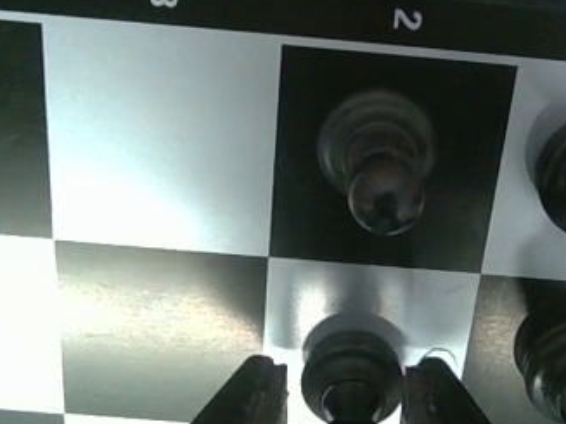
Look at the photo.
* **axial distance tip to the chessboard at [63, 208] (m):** 0.013
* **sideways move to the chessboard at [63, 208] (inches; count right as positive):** -1.6
